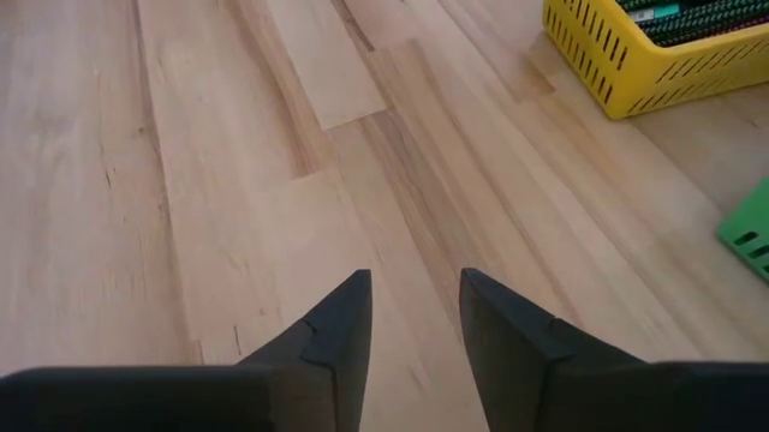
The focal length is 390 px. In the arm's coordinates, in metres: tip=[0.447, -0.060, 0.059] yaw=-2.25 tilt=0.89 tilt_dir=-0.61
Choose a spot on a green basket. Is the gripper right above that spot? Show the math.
Green basket: at (743, 229)
Going straight down, the gripper lands at: (419, 340)
Offset right in the image ≈ 0.138 m
Offset up in the image ≈ 0.038 m
Image right, in the arm's axes = (cos(yaw), sin(yaw)) = (cos(-2.25), sin(-2.25)) = (-0.628, -0.778)
Image up, in the arm's axes = (-sin(yaw), cos(yaw)) = (0.778, -0.628)
Move = offset right × image right + offset up × image up = 0.138 × (-0.628, -0.778) + 0.038 × (0.778, -0.628) = (-0.057, -0.131) m
Target = tip + move = (0.447, -0.060) + (-0.057, -0.131) = (0.390, -0.191) m
Length of the move = √((-0.057)² + (-0.131)²) = 0.143 m
Lined up (within 0.02 m)? 0.143 ≥ 0.02, so no
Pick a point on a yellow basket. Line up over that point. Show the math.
Yellow basket: at (642, 77)
Going straight down, the gripper lands at: (419, 340)
Offset right in the image ≈ 0.111 m
Offset up in the image ≈ 0.110 m
Image right, in the arm's axes = (cos(yaw), sin(yaw)) = (cos(-2.25), sin(-2.25)) = (-0.628, -0.778)
Image up, in the arm's axes = (-sin(yaw), cos(yaw)) = (0.778, -0.628)
Move = offset right × image right + offset up × image up = 0.111 × (-0.628, -0.778) + 0.110 × (0.778, -0.628) = (0.016, -0.155) m
Target = tip + move = (0.447, -0.060) + (0.016, -0.155) = (0.463, -0.215) m
Length of the move = √(0.016² + (-0.155)²) = 0.156 m
Lined up before moving (within 0.02 m)? 0.156 ≥ 0.02, so no
